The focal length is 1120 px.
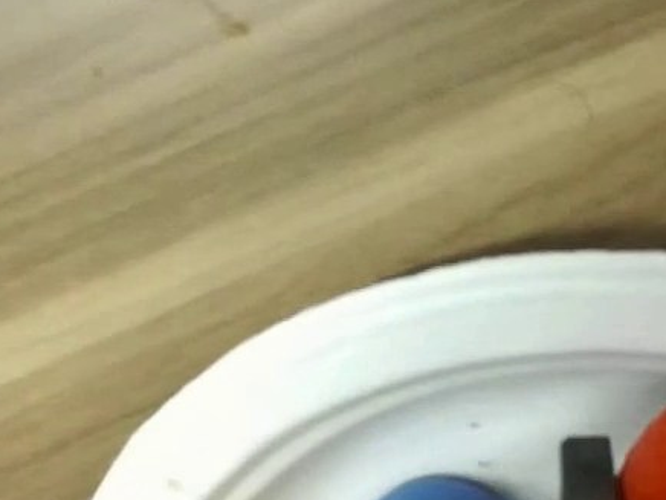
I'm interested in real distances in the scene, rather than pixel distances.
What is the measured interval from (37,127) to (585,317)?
0.318 ft

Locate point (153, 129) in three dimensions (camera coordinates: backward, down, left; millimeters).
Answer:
(-194, -19, 28)

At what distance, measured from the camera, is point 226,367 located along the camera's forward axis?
0.184 m

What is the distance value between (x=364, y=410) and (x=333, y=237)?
0.096ft

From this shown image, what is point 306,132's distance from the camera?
18.7 cm

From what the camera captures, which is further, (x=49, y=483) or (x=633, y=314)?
(x=49, y=483)

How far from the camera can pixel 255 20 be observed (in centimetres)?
18.2

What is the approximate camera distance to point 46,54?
19.5 cm

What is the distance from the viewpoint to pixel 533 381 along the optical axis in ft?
0.608

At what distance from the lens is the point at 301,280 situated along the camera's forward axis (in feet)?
0.645

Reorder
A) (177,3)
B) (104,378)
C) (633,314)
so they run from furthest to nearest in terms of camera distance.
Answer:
(104,378) > (177,3) > (633,314)

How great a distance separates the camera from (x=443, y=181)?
0.599ft

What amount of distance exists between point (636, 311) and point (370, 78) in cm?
5.6

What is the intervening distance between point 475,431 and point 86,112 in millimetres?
83

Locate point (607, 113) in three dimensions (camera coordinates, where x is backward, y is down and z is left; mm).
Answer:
(-171, -21, -42)

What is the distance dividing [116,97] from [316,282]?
4.3 centimetres

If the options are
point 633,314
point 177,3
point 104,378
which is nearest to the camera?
point 633,314

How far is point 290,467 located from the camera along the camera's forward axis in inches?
7.84

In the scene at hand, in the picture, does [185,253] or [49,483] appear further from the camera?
[49,483]

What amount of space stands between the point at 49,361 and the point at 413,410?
0.068 meters

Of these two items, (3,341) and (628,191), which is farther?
(3,341)

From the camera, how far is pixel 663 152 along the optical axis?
0.558ft

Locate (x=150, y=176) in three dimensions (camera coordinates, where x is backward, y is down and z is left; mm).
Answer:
(-197, -12, 29)
